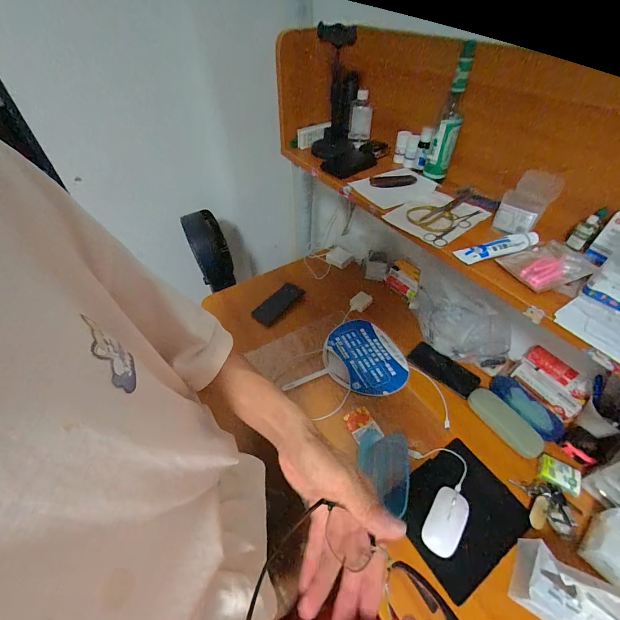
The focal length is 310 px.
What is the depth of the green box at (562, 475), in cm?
60.0
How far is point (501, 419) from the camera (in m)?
0.660
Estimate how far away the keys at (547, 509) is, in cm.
57.1
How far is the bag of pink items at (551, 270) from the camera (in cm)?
48.6
